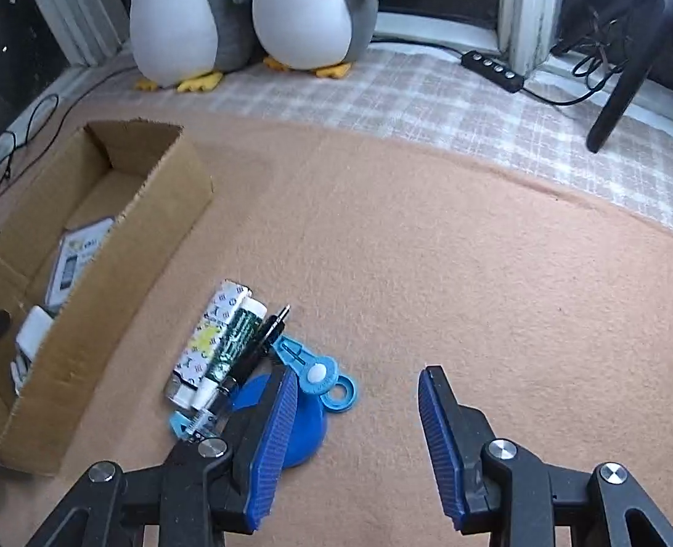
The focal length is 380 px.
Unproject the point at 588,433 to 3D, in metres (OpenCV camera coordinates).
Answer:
(0.132, 0.085, 0.156)

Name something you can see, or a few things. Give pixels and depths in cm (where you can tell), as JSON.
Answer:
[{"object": "blue keyring tag", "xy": [314, 375]}, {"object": "patterned white tube", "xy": [212, 338], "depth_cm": 21.1}, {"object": "black pen", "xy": [258, 344], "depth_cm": 20.0}]

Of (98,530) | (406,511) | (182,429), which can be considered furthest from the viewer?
(182,429)

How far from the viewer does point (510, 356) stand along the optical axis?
7.35 inches

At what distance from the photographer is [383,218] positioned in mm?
245

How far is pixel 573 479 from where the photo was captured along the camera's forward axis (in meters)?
0.062

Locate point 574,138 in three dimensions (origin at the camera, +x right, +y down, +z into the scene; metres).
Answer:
(0.199, -0.116, 0.261)

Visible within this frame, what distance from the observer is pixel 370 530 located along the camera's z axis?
0.155m

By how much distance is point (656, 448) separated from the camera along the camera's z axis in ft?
0.455

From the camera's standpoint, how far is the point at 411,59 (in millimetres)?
349

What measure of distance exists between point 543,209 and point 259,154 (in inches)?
8.76

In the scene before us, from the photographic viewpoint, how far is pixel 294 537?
0.517 ft

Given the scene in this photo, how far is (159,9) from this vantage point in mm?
312

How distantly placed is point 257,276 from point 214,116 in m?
0.207

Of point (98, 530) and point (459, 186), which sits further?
point (459, 186)

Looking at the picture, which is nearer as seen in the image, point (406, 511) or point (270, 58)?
point (406, 511)

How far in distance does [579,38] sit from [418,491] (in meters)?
0.412
